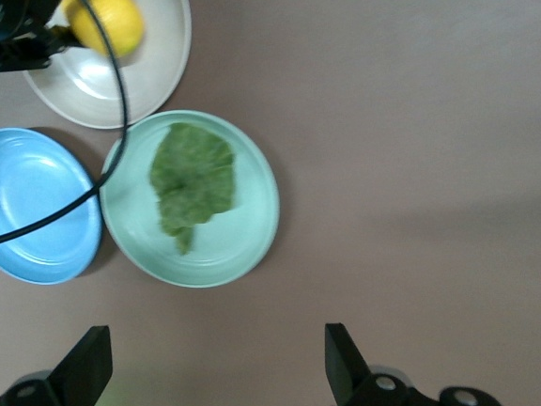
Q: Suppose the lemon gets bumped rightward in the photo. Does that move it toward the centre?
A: yes
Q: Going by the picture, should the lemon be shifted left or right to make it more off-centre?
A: left
